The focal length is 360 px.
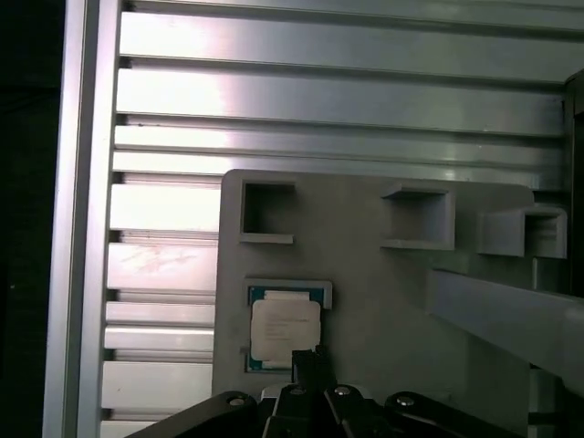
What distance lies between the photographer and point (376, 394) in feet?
0.798

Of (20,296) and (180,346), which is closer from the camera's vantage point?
(180,346)

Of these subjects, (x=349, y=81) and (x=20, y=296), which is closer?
(x=349, y=81)

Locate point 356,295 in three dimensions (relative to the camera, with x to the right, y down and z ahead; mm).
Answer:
(44, 49, 244)

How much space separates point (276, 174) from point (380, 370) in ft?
0.489

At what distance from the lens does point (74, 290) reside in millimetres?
241

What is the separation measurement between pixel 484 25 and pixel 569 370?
0.244 metres

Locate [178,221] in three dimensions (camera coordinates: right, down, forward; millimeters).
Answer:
(-76, -1, 246)

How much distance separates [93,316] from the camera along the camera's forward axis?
24.1cm

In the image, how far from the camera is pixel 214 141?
0.249 metres

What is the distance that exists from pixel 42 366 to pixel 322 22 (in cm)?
123.8

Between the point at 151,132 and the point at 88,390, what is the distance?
0.178 metres

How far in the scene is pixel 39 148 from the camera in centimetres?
105.9

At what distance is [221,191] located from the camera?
0.798ft

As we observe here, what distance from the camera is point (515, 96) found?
0.261m

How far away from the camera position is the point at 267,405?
0.353 feet

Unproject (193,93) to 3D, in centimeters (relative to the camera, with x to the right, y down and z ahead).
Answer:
(-6.6, -8.9, 24.9)

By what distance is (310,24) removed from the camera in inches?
10.00

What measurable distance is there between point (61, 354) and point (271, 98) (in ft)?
0.734

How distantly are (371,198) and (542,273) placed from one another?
0.137 metres
